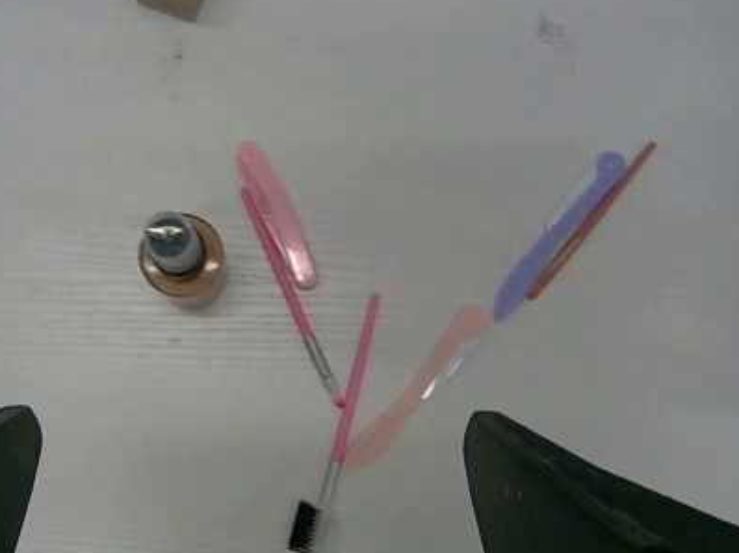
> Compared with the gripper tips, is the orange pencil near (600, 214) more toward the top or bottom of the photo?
top
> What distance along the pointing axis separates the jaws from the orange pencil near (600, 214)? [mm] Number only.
203
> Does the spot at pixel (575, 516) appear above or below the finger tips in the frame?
below
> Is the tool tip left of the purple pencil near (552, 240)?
yes
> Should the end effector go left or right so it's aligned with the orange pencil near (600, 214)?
right
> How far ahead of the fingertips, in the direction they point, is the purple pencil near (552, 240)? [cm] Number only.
19.1
